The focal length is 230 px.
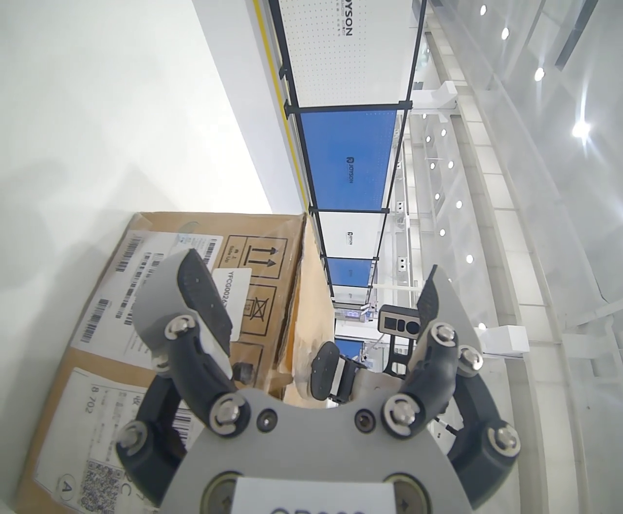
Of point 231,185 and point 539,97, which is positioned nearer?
point 231,185

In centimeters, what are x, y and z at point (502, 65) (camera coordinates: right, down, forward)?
(389.2, -404.4, 446.5)

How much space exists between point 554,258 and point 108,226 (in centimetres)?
550.8

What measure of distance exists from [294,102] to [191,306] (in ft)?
8.418

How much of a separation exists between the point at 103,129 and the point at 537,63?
632.8 cm

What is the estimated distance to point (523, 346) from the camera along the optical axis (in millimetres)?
3723

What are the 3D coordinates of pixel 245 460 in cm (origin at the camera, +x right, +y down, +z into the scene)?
(-1.6, 4.5, 5.0)

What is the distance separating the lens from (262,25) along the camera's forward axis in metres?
1.577

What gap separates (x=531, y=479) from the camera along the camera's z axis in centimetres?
326.9

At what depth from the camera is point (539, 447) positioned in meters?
3.294

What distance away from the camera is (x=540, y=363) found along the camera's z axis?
3.634 m

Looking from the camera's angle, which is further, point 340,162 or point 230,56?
point 340,162

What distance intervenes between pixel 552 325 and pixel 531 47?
16.430ft

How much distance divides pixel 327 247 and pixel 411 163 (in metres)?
4.716

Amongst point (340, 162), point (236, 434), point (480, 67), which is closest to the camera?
point (236, 434)

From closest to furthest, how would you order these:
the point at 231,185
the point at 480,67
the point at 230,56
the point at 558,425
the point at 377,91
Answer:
1. the point at 231,185
2. the point at 230,56
3. the point at 377,91
4. the point at 558,425
5. the point at 480,67

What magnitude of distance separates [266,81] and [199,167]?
6.496 feet

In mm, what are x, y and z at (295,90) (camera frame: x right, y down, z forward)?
(-208, -1517, 2070)

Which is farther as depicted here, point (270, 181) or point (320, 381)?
point (270, 181)

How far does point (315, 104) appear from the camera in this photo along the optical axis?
2.152 meters

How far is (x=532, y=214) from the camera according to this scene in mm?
4151

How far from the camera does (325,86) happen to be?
2.008 metres

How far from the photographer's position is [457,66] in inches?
221.53
